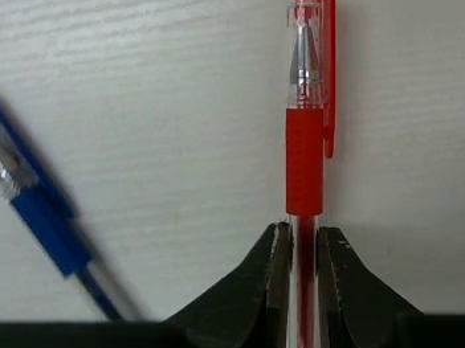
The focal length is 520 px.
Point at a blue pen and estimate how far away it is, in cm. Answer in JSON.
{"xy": [20, 176], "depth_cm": 15.3}
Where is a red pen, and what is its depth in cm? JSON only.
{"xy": [311, 11], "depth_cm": 13.8}
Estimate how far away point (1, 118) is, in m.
0.155
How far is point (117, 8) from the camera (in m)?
0.154
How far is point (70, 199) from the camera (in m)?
0.160
